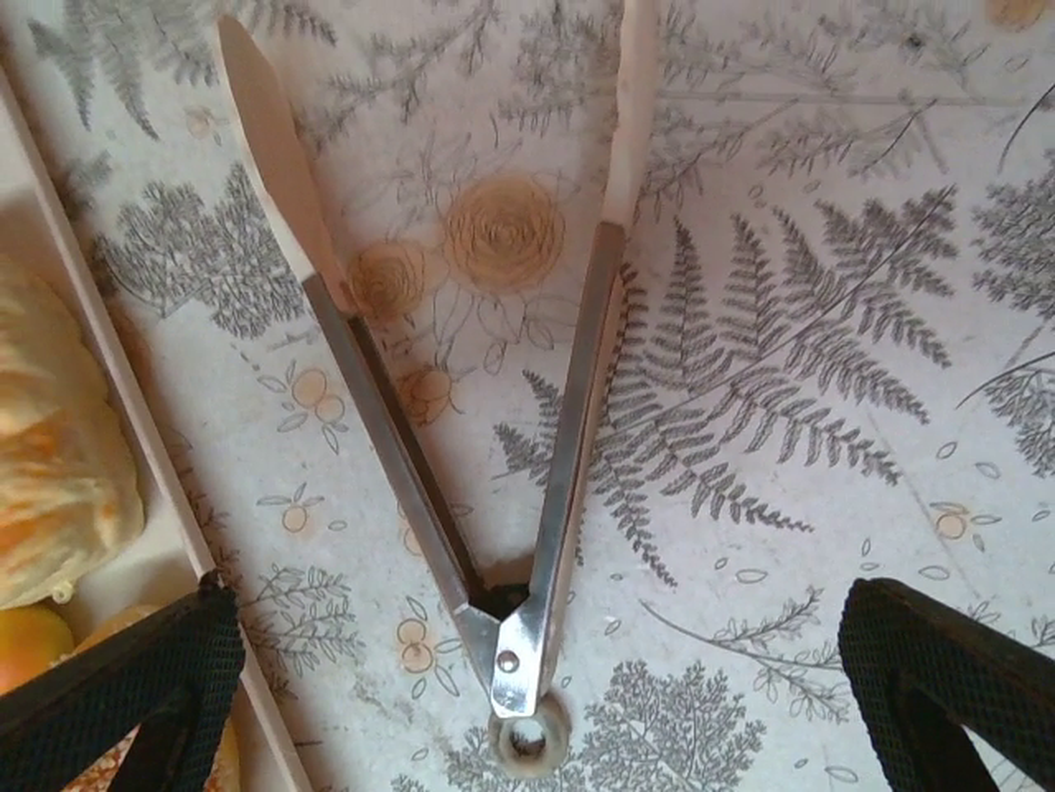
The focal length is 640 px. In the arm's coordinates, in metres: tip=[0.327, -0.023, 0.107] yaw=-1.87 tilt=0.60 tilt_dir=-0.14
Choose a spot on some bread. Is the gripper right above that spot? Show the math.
Bread: pixel (71, 504)
Spot straight below the gripper: (573, 556)
Gap right in the picture: about -0.138 m
Gap up in the picture: about 0.016 m
Picture right, in the arm's axes = (cos(yaw), sin(yaw)) = (cos(-1.87), sin(-1.87)) = (-0.295, -0.956)
Picture up, in the arm's axes = (-sin(yaw), cos(yaw)) = (0.956, -0.295)
Move = gap right * picture right + gap up * picture up = -0.138 * (-0.295, -0.956) + 0.016 * (0.956, -0.295) = (0.056, 0.127) m
New position = tip + move = (0.327, -0.023) + (0.056, 0.127) = (0.383, 0.104) m
Distance to move = sqrt(0.056^2 + 0.127^2) = 0.139 m
Lined up (within 0.02 m)? 0.139 >= 0.02, so no
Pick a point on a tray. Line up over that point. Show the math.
Tray: pixel (159, 570)
Spot straight below the gripper: (573, 556)
Gap right in the picture: about -0.134 m
Gap up in the picture: about -0.006 m
Picture right, in the arm's axes = (cos(yaw), sin(yaw)) = (cos(-1.87), sin(-1.87)) = (-0.295, -0.956)
Picture up, in the arm's axes = (-sin(yaw), cos(yaw)) = (0.956, -0.295)
Move = gap right * picture right + gap up * picture up = -0.134 * (-0.295, -0.956) + (-0.006) * (0.956, -0.295) = (0.034, 0.130) m
New position = tip + move = (0.327, -0.023) + (0.034, 0.130) = (0.361, 0.107) m
Distance to move = sqrt(0.034^2 + 0.130^2) = 0.134 m
Lined up already (within 0.02 m)? 0.134 >= 0.02, so no
